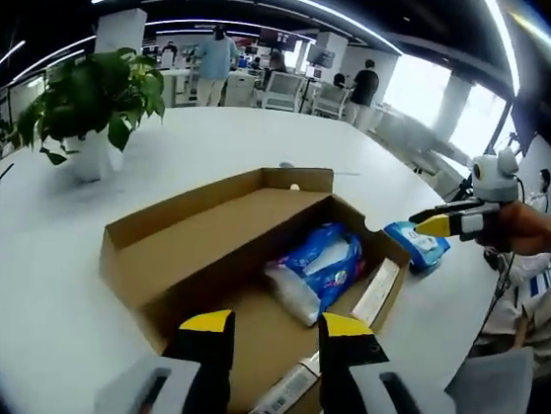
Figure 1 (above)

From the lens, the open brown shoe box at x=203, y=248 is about 20.1 cm away.
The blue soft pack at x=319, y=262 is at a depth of 24.6 cm.
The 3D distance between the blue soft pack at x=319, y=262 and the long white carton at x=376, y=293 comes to 8.2 cm.
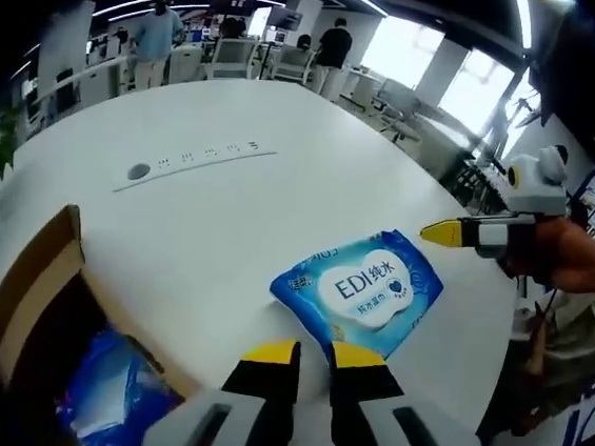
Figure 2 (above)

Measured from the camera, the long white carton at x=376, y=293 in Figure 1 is 20.9 cm away.
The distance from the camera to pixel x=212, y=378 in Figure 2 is 14.4 cm.
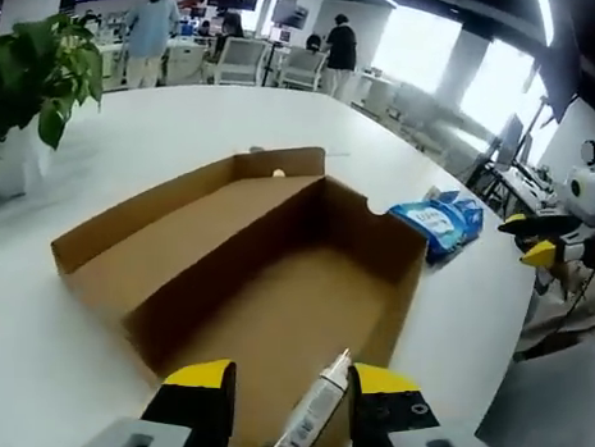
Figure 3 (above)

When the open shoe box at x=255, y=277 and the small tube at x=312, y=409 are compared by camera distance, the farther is the open shoe box.
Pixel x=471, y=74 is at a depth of 313.6 cm.
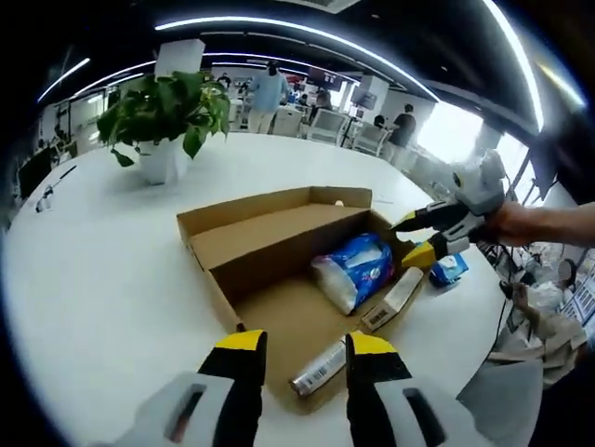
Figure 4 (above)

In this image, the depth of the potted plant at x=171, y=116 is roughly 26.3 cm.
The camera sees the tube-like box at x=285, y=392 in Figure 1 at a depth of 13.8 cm.
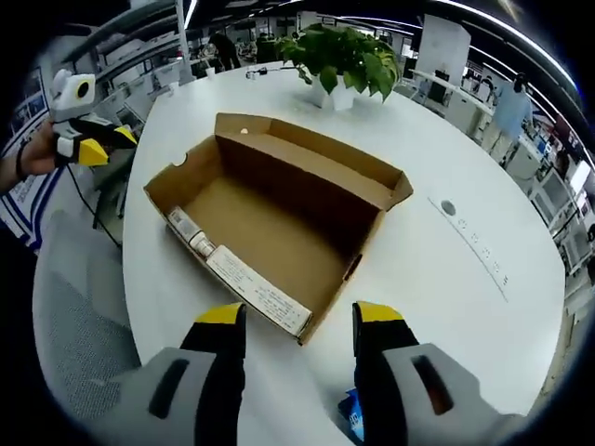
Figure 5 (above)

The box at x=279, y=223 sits 29.0 cm from the camera.
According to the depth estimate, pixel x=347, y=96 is 50.8 cm from the camera.
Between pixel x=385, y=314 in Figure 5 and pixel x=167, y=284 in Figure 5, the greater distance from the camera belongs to pixel x=167, y=284 in Figure 5.
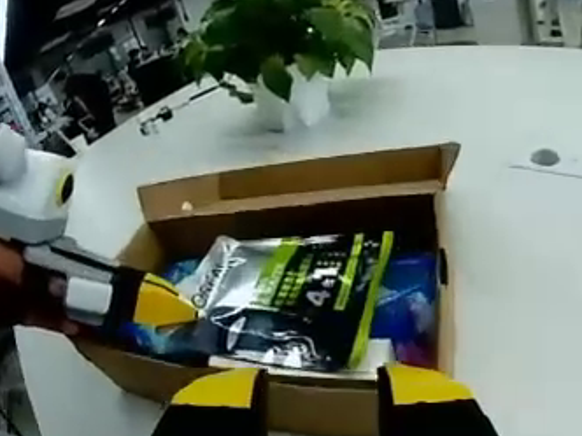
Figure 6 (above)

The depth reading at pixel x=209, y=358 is 23.0 cm.
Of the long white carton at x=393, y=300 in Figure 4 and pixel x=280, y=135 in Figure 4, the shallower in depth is the long white carton at x=393, y=300 in Figure 4.
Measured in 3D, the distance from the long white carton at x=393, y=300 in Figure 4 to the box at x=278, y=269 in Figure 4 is 15.5 cm.
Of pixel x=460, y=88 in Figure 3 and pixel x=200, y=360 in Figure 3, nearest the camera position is pixel x=200, y=360 in Figure 3.
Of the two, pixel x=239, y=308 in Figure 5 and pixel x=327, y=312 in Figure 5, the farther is pixel x=327, y=312 in Figure 5.
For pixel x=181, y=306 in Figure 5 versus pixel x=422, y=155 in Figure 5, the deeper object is pixel x=422, y=155 in Figure 5.
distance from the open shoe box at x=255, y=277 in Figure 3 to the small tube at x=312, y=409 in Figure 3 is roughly 16.0 cm
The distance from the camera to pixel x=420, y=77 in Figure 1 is 305.5 cm.
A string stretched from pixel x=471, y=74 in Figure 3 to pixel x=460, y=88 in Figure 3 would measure 32.3 cm.
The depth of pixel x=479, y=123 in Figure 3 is 327.9 cm.
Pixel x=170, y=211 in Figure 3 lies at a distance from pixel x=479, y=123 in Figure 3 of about 447.6 cm.
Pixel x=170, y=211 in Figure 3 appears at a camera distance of 31.8 cm.
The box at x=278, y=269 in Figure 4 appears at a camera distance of 25.8 cm.
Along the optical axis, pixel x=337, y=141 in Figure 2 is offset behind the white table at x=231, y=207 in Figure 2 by 23.2 cm.
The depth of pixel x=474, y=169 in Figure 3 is 97.8 cm.
